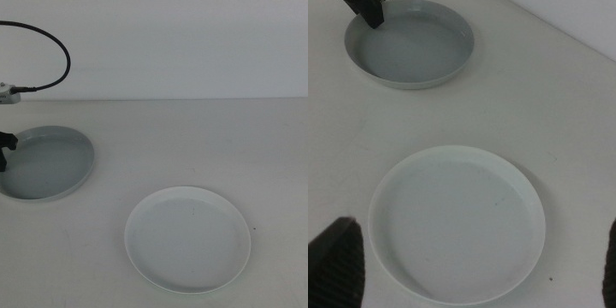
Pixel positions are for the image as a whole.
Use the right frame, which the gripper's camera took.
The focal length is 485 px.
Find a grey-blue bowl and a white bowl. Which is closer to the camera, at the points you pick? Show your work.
Grey-blue bowl: at (411, 43), depth ≈ 70.8 cm
White bowl: at (457, 222), depth ≈ 52.9 cm
Comparison: 52.9 < 70.8
Closer to the camera: white bowl
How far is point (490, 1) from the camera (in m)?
0.79
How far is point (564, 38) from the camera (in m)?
0.74
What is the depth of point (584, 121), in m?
0.64
